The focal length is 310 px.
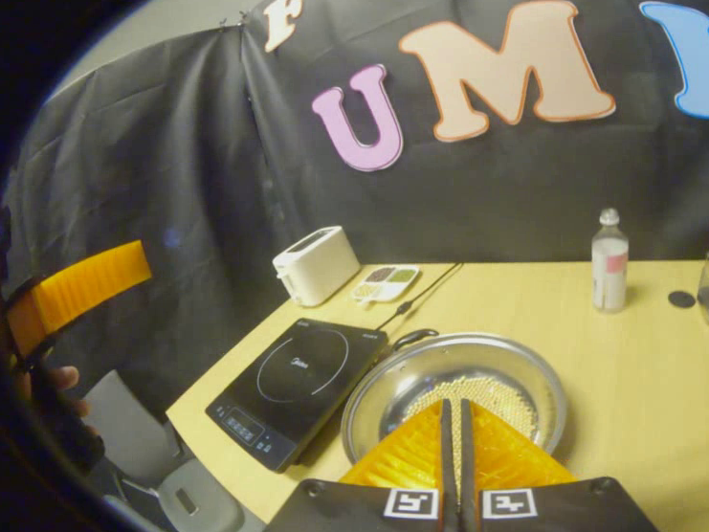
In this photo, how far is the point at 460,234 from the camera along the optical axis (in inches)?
27.55

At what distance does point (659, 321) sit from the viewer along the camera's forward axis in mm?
303

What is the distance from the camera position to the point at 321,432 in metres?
0.414

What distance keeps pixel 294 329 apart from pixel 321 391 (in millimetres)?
218

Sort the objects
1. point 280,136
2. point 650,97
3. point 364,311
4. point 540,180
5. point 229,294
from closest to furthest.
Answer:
point 650,97 < point 540,180 < point 364,311 < point 280,136 < point 229,294

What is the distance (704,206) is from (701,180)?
64 mm

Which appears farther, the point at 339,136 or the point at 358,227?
the point at 358,227

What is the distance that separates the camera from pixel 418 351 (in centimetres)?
40.3

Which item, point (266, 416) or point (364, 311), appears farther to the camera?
point (364, 311)

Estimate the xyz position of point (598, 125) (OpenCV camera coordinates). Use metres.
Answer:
(0.409, -0.306, 0.371)

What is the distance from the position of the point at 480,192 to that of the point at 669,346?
1.673 ft

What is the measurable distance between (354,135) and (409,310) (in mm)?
498

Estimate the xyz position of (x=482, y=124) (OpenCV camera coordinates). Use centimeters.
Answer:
(23.0, -32.5, 51.4)

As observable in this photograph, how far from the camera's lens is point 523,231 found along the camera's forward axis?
0.596m

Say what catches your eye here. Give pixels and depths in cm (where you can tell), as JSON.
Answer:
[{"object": "cooktop", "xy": [296, 380], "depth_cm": 47.8}, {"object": "bottle", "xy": [609, 260], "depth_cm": 34.9}, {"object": "handle", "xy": [416, 336]}, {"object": "white toaster", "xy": [318, 265], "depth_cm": 80.5}, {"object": "dark disc", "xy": [681, 299], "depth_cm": 30.5}, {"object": "pot", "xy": [511, 357], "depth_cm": 33.3}]

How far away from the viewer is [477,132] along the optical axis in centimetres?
52.9

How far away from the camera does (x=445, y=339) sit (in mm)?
399

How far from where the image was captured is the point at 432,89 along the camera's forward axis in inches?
20.90
